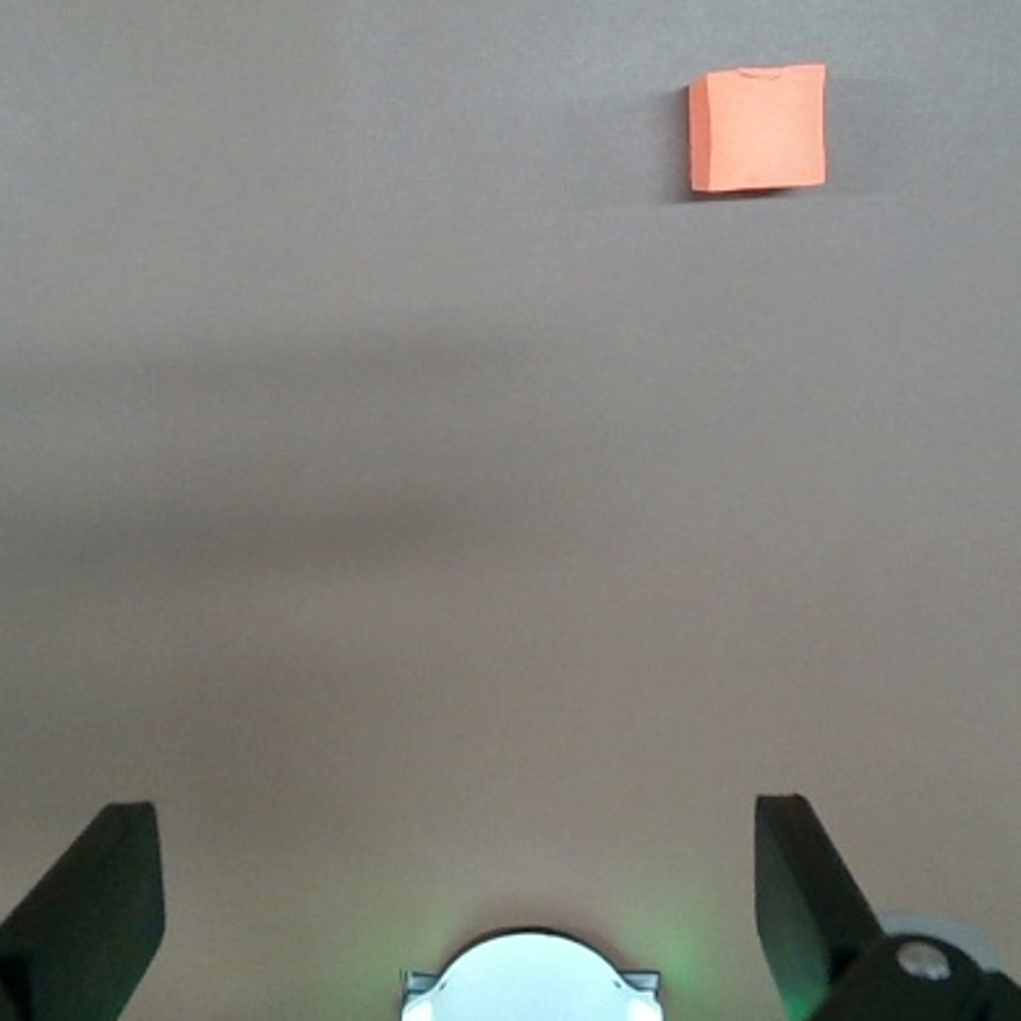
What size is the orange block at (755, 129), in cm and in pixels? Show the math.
Physical span ≈ 7.4 cm
Opposite edges: (688, 129), (823, 129)
Span in the image = 823 - 688 = 135 px
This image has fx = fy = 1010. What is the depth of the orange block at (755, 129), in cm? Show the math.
Depth = focal length · physical span / span in the image = 1010 · 7.4 / 135 = 55.4 cm
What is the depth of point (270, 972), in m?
0.745
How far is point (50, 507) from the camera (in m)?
0.653
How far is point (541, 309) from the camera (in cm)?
61.2
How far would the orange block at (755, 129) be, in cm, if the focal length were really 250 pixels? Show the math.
Depth = focal length · physical span / span in the image = 250 · 7.4 / 135 = 13.7 cm
